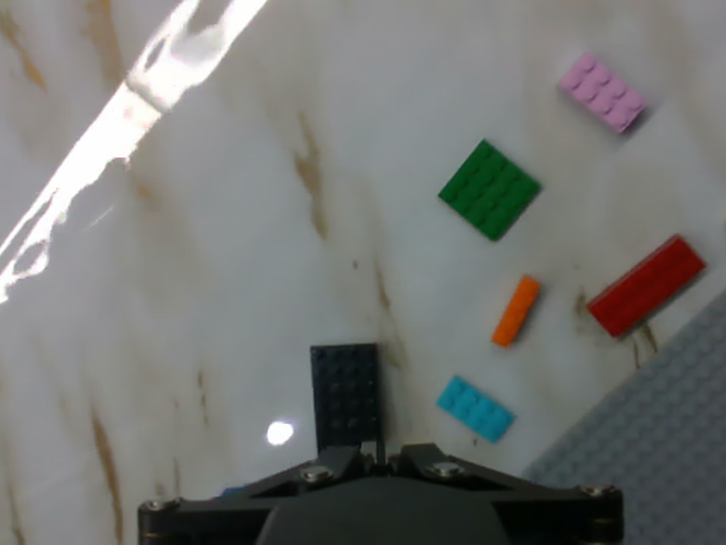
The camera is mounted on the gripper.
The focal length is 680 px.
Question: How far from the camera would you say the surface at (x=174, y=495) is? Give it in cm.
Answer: About 34.6cm.

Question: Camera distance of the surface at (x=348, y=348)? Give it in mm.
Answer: About 311mm.

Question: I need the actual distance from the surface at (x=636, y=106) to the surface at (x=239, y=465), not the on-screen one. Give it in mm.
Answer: About 242mm.

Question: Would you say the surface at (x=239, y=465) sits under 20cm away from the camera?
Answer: No.

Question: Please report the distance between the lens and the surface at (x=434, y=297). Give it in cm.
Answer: About 30.6cm.

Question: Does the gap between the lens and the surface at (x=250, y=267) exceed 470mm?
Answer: No.

